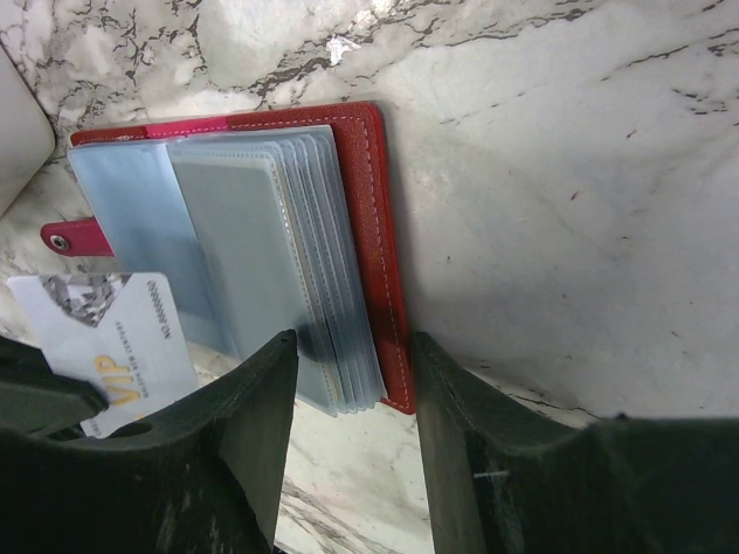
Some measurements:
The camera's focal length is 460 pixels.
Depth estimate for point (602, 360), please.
roughly 11.9 cm

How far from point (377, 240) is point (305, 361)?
roughly 5.1 cm

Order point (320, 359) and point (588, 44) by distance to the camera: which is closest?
point (588, 44)

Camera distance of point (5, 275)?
roughly 36.5 cm

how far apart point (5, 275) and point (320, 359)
roughly 35.3 cm

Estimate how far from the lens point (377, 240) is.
roughly 13.3 cm

